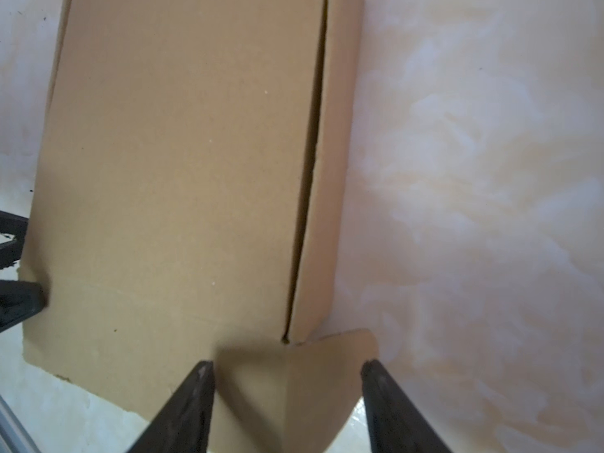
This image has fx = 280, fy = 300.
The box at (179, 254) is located 56 mm from the end effector's fingertips.
